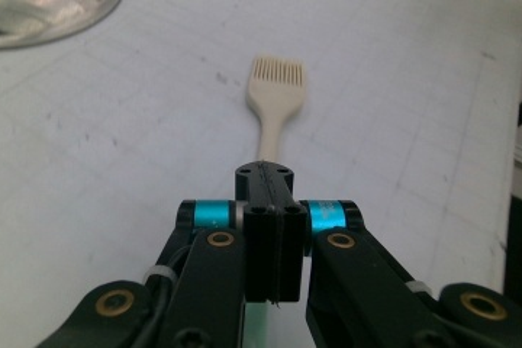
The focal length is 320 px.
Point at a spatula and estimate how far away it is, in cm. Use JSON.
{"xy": [276, 86], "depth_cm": 18.4}
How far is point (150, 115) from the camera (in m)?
0.168
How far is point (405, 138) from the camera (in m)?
0.174
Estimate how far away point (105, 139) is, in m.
0.156
